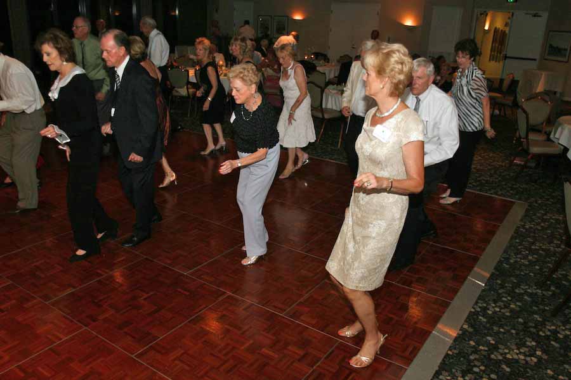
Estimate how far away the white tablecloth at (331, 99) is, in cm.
778.1
